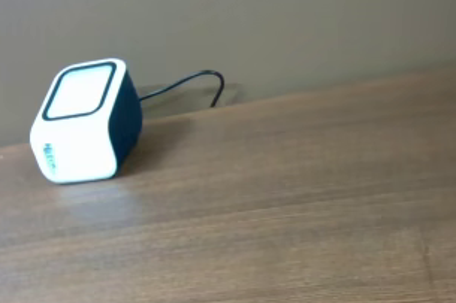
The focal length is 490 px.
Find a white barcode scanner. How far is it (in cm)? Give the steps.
Location: (87, 124)
Endpoints: (30, 131), (140, 113)
Size in the image = √((140 - 30)² + (131 - 113)²) = 111 px
Actual size ≈ 11.3 cm
Distance = focal length · actual size / size in the image = 490 · 11.3 / 111 = 49.9 cm
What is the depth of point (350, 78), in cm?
59.3
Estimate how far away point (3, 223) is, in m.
0.469
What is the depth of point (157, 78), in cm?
59.8
